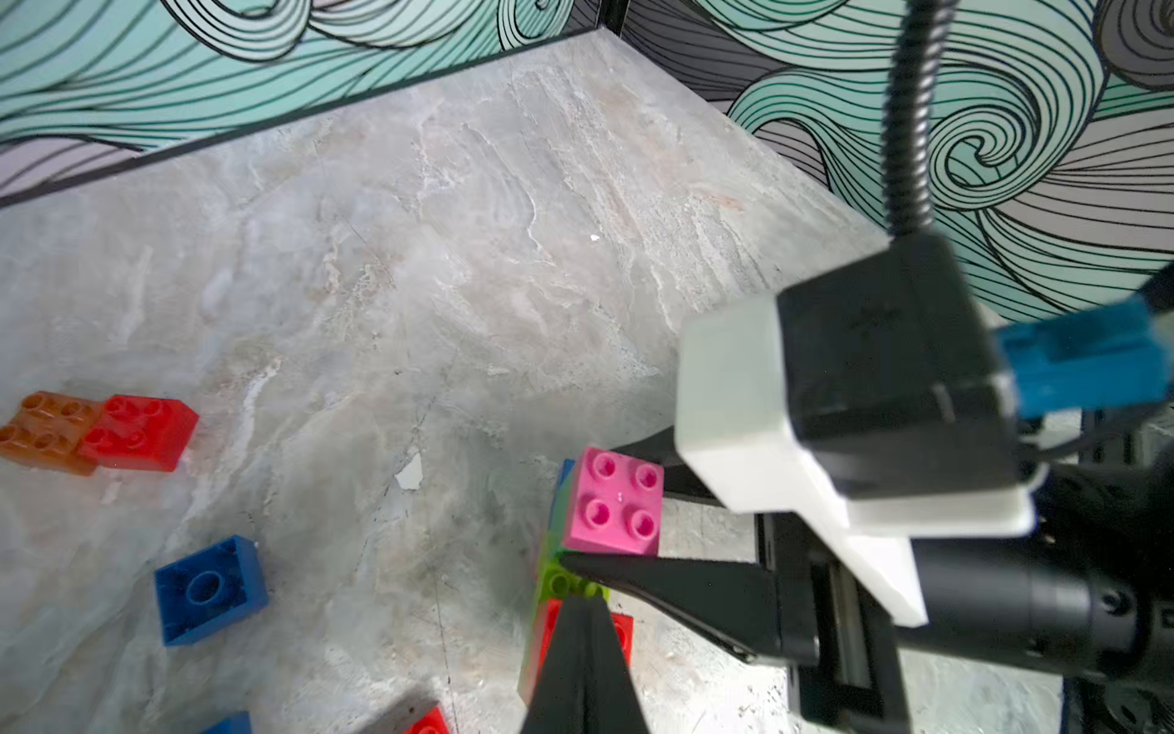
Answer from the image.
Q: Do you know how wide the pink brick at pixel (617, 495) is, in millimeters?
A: 35 mm
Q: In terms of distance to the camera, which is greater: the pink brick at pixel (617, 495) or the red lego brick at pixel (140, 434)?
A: the red lego brick
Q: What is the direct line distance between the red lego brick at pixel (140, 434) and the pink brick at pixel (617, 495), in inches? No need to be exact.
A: 10 in
